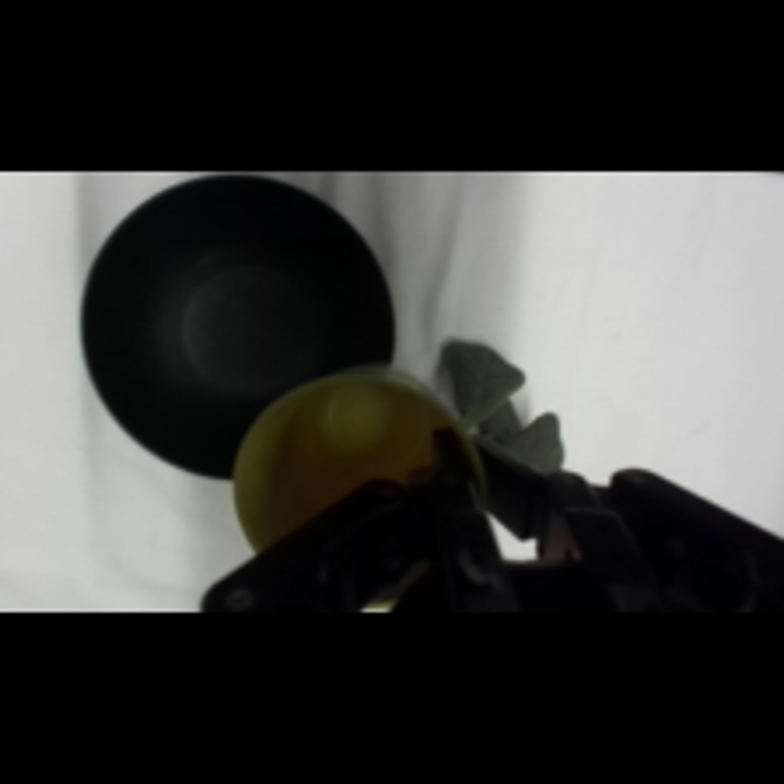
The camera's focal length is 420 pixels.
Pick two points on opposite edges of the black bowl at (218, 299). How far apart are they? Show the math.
True span ≈ 17.4 cm
Opposite edges: (107, 399), (347, 224)
Span in the image = √((347 - 107)² + (399 - 224)²) = 297 px
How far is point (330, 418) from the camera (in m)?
0.191
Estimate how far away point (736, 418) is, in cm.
44.6
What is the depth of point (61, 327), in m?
0.273
